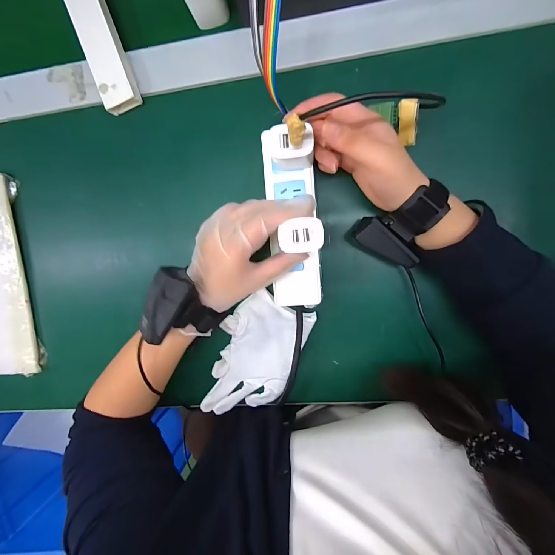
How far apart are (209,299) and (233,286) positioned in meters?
0.028

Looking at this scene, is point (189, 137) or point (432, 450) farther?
point (189, 137)

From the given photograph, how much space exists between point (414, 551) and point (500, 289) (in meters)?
0.214

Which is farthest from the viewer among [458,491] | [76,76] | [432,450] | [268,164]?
[76,76]

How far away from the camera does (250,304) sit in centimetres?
35.1

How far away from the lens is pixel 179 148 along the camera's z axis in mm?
403

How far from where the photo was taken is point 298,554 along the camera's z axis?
0.625ft

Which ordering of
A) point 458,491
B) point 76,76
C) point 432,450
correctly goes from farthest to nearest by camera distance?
point 76,76, point 432,450, point 458,491

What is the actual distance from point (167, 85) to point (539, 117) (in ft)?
1.469

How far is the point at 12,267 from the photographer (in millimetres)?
376

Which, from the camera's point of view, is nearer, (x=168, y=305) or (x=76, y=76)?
(x=168, y=305)

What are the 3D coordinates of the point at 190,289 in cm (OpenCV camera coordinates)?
(-7.8, 1.0, 25.2)

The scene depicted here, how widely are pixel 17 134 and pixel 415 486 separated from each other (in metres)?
0.564

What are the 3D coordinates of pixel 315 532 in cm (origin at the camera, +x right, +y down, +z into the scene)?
(2.7, 18.1, 20.0)

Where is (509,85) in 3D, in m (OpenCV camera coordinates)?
(0.266, -0.219, 0.322)

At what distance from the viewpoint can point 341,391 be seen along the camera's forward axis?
0.349 meters

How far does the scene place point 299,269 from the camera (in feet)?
1.036

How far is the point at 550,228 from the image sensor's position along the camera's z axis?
34.5 cm

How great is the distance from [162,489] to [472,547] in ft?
0.759

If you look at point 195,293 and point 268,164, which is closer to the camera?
point 195,293

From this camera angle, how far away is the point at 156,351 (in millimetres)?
295

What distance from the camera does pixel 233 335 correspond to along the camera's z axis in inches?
14.06

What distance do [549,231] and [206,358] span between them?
45.3 cm
